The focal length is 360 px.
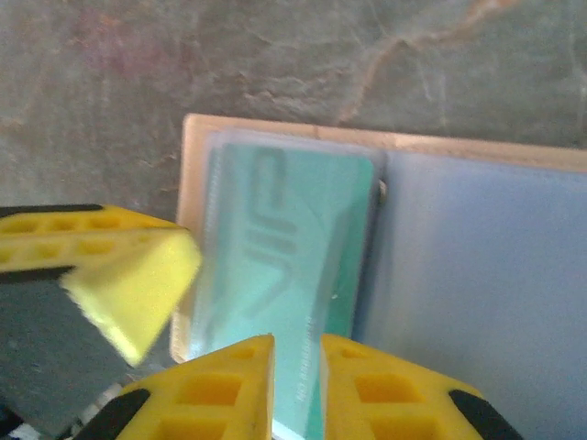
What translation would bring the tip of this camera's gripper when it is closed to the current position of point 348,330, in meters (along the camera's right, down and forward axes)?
(0.014, -0.003, 0.010)

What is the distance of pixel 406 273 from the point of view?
3.79 inches

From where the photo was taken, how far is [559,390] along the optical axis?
7.6cm

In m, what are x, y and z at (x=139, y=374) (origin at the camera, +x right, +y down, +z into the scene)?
(-0.082, 0.083, 0.186)

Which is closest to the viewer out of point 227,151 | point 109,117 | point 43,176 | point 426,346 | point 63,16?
point 426,346

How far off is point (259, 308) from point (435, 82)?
0.283 feet

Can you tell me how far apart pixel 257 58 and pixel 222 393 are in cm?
10.7

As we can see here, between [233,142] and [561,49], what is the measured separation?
9.5cm

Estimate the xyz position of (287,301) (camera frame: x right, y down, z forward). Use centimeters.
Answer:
(-0.3, 2.7, 11.4)

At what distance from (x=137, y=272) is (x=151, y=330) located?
0.064 feet

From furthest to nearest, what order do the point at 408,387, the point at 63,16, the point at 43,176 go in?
1. the point at 43,176
2. the point at 63,16
3. the point at 408,387

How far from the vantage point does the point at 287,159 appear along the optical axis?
4.42 inches

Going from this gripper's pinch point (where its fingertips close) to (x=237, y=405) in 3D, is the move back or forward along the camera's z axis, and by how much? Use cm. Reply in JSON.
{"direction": "back", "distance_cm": 3.4}

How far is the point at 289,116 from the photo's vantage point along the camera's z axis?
0.390ft

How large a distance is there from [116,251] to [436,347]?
0.300 feet

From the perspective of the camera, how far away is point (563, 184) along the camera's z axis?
0.075m

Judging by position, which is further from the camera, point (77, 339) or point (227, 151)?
point (227, 151)

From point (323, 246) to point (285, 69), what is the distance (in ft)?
0.198

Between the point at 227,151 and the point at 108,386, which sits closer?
the point at 108,386

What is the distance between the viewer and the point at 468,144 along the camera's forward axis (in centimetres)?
8.6

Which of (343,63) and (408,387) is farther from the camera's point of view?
(343,63)

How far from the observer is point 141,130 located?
175mm

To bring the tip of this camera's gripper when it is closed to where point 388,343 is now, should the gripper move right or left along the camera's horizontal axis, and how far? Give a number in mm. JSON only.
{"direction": "right", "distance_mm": 25}

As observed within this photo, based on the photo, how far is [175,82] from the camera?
15.6 cm

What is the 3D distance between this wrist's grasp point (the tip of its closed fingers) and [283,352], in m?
0.023

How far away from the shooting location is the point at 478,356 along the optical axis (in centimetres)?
8.5

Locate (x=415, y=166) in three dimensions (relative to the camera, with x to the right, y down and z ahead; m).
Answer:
(0.031, -0.013, 0.094)
